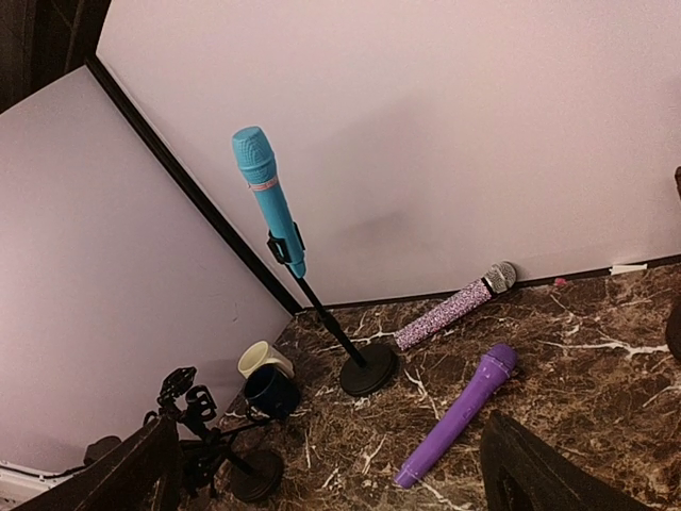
If the jaws kept going straight ahead, would they pass within 4 cm of the blue microphone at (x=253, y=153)? True or false? -> false
Advance the TCP 80 cm along its approach direction: would it remain short of the blue microphone? True or false? -> false
